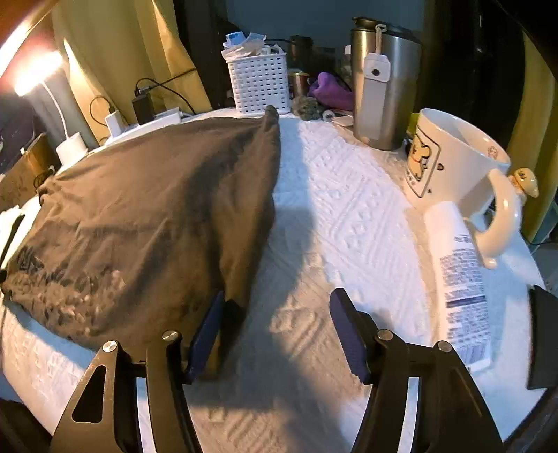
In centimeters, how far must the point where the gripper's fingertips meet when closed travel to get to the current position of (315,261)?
3.5

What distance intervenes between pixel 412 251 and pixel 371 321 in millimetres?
85

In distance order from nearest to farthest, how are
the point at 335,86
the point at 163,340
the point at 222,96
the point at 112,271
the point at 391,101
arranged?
1. the point at 163,340
2. the point at 112,271
3. the point at 391,101
4. the point at 335,86
5. the point at 222,96

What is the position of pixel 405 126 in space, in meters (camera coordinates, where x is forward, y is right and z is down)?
(0.206, 0.160, -0.141)

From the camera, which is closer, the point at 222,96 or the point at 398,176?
the point at 398,176

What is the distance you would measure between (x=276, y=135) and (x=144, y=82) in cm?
36.4

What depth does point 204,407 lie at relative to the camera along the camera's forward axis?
0.087 meters

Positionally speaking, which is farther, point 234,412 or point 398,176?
point 398,176

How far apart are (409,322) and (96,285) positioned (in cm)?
23.2

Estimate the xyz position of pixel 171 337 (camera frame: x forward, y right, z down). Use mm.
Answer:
(70, -41, 38)

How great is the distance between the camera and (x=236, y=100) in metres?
0.314

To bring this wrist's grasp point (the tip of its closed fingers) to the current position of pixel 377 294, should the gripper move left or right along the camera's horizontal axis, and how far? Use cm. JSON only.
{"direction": "right", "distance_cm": 6.2}

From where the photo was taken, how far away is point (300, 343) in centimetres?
10.9

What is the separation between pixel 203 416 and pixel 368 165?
0.259 meters

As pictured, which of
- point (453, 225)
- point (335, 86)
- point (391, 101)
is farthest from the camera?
point (335, 86)

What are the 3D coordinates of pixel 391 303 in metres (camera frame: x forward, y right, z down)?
(0.117, 0.071, 0.040)

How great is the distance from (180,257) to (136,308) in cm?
4.8

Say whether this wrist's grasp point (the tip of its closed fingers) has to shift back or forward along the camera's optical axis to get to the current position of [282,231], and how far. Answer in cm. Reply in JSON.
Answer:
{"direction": "forward", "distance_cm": 3.3}

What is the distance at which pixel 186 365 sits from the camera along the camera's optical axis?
0.202 feet

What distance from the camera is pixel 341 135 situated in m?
0.260

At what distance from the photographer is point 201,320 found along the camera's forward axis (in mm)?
84

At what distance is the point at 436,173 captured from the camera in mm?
129

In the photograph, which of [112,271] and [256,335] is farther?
[112,271]

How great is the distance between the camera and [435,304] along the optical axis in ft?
0.360

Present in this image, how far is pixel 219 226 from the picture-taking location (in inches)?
6.26

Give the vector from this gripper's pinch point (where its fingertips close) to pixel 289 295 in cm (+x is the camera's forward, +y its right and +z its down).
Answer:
(0.0, 0.6, -0.2)

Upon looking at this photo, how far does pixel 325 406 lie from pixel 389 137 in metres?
0.265
